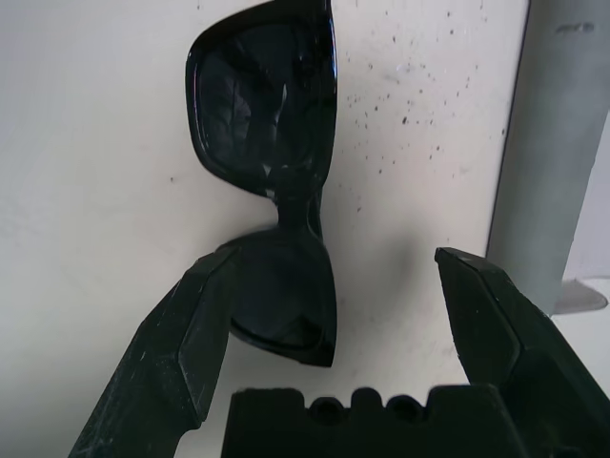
<question>How far away from the viewer does point 121,41 sit?
Options: 67 mm | 119 mm</question>
<answer>119 mm</answer>
<question>How far away from the viewer does point 104,103 sit?
Options: 225 mm | 125 mm</question>
<answer>125 mm</answer>
<question>How far away from the viewer does point 522,343 sit?
Options: 153 mm | 78 mm</question>
<answer>78 mm</answer>
<question>How far away from the viewer does point 229,125 sit?
Options: 128 mm | 561 mm | 267 mm | 61 mm</question>
<answer>128 mm</answer>
